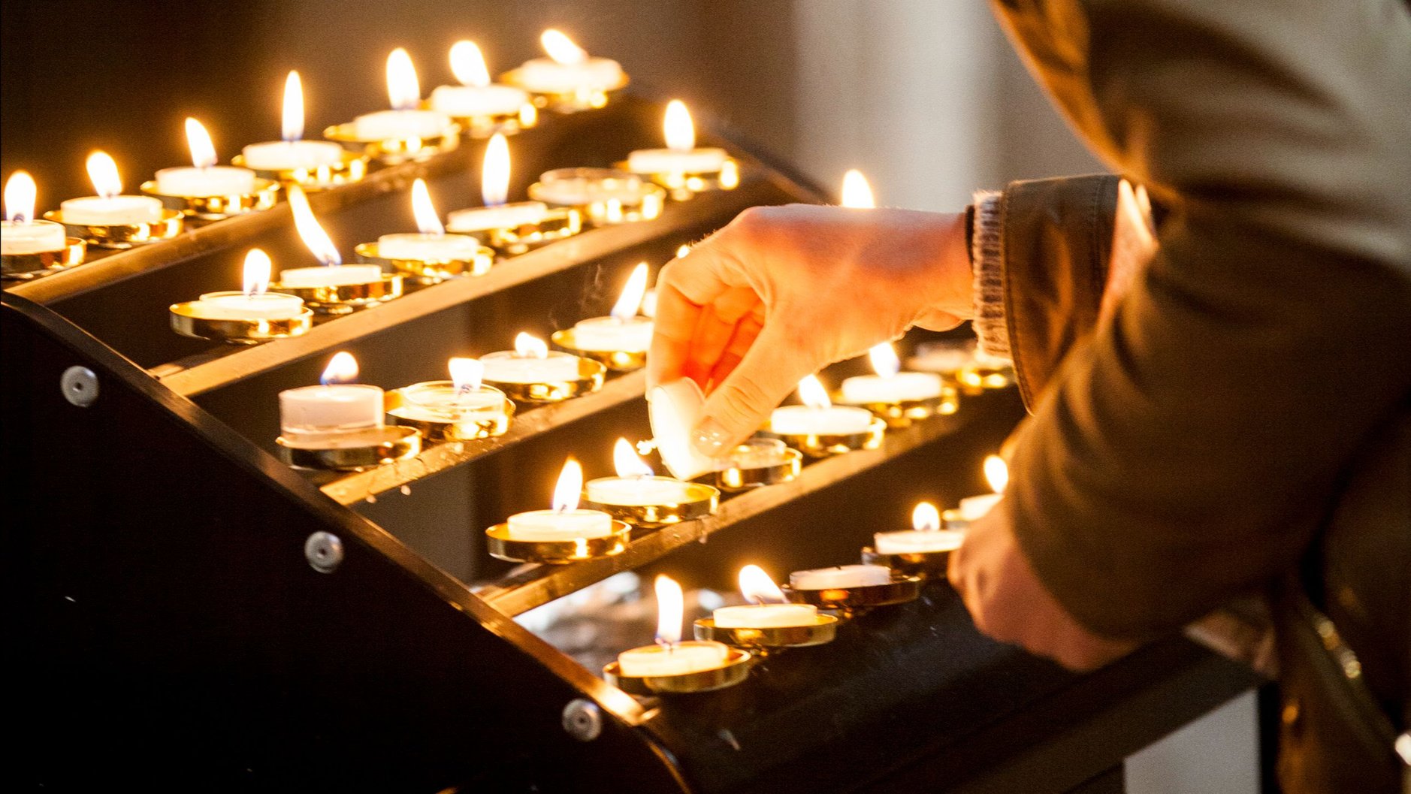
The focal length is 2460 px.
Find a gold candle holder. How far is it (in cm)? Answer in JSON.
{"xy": [683, 680], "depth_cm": 83.4}
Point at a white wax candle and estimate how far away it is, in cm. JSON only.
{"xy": [672, 659], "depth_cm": 84.6}
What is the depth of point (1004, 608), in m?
0.777
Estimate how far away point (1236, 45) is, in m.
0.702
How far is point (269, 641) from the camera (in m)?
0.866
